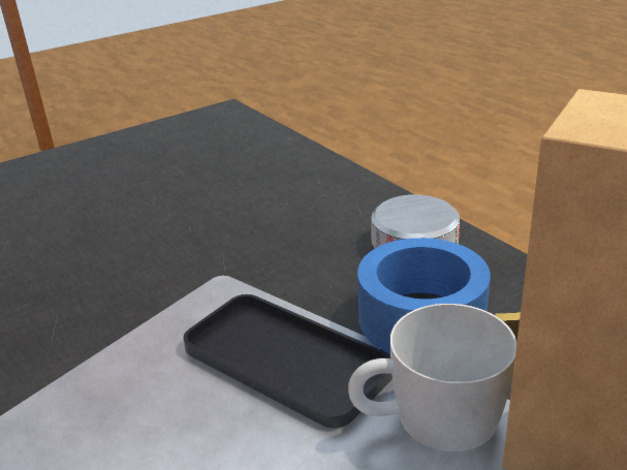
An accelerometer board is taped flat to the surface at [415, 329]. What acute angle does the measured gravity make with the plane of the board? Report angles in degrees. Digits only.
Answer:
3
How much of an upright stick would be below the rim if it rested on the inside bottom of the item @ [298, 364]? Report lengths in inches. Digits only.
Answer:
0.3
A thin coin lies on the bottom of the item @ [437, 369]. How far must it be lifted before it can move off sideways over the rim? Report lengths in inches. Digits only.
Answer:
2.6
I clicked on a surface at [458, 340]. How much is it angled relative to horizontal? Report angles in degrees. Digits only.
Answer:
85
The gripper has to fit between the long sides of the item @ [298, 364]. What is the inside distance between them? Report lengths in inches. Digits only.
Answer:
3.0
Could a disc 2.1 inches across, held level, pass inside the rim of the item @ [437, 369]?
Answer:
Yes
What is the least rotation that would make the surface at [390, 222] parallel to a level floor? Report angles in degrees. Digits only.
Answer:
1
